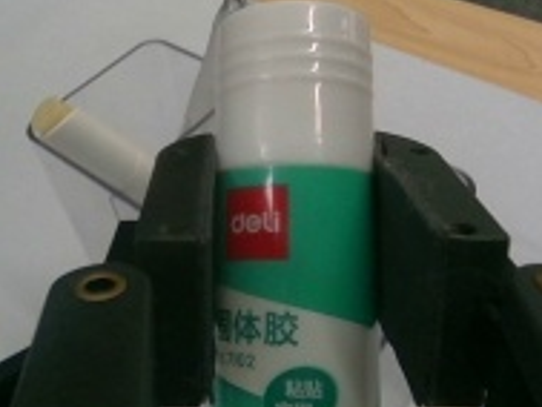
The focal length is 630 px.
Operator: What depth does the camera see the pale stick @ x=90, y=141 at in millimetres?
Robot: 158 mm
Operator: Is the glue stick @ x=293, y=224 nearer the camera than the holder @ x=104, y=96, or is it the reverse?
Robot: the glue stick
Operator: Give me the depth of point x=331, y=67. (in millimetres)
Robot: 94 mm
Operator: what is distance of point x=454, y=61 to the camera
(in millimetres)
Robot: 391 mm
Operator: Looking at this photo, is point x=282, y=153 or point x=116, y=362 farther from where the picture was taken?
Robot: point x=282, y=153
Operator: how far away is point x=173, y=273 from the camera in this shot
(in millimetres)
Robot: 73 mm
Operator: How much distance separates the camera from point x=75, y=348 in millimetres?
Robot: 61 mm
